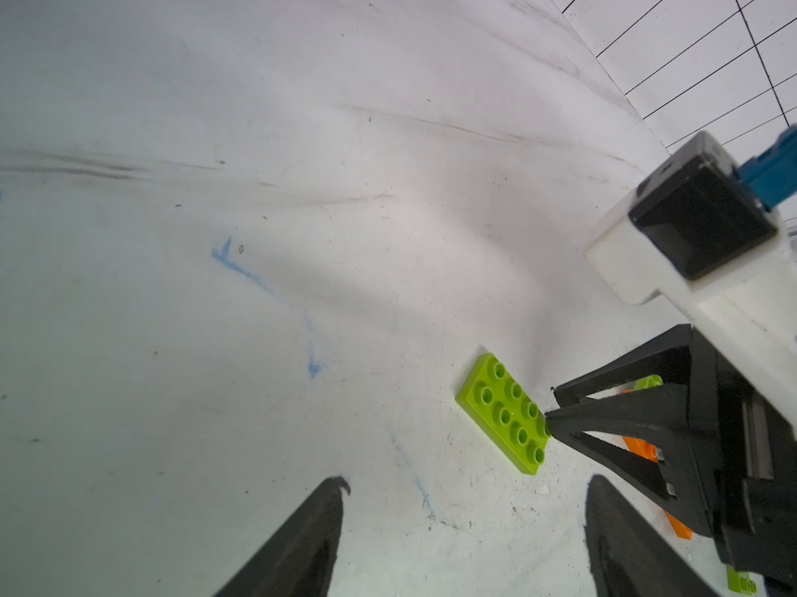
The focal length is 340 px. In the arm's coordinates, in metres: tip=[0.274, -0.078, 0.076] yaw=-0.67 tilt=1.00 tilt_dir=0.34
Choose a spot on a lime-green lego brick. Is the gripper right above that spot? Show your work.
Lime-green lego brick: at (503, 414)
Spot straight below the gripper: (354, 467)
Gap right in the picture ≈ 0.081 m
Gap up in the picture ≈ 0.019 m
Picture right, in the arm's axes = (cos(yaw), sin(yaw)) = (cos(-0.67), sin(-0.67)) = (0.784, -0.621)
Picture up, in the arm's axes = (-sin(yaw), cos(yaw)) = (0.621, 0.784)
Move = gap right * picture right + gap up * picture up = 0.081 * (0.784, -0.621) + 0.019 * (0.621, 0.784) = (0.075, -0.035) m
Goal = tip + move = (0.274, -0.078) + (0.075, -0.035) = (0.349, -0.113) m
Distance to move = sqrt(0.075^2 + (-0.035)^2) = 0.083 m
Lined up (within 0.02 m)? 0.083 >= 0.02, so no
